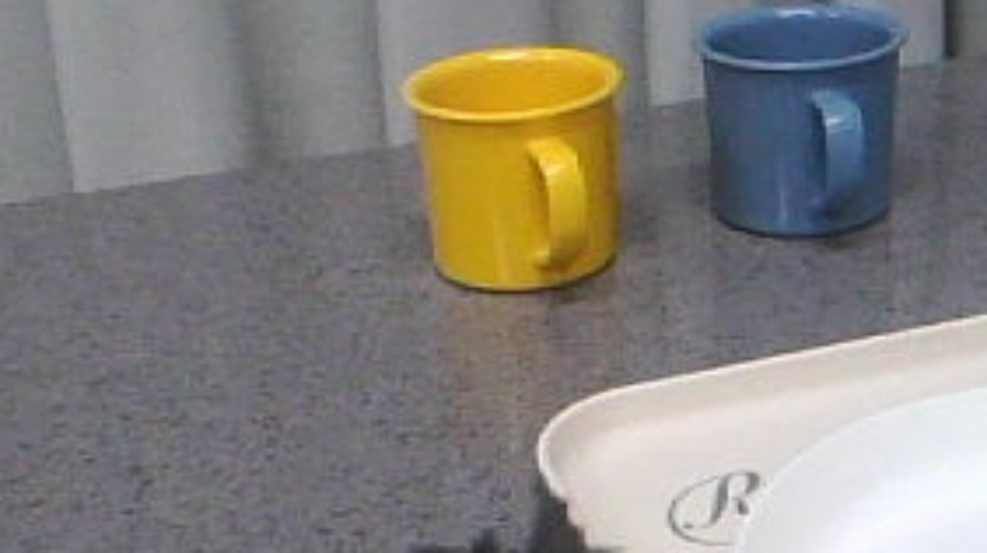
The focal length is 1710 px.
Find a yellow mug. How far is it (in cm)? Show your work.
Position in the image: (516, 117)
Endpoints: (425, 168), (617, 168)
Apparent size = 617 - 425 = 192 px
Physical size ≈ 6.8 cm
Depth = focal length * physical size / apparent size = 1710 * 6.8 / 192 = 60.6 cm
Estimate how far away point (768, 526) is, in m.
0.423
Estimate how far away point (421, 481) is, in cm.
49.0
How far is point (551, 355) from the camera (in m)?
0.561
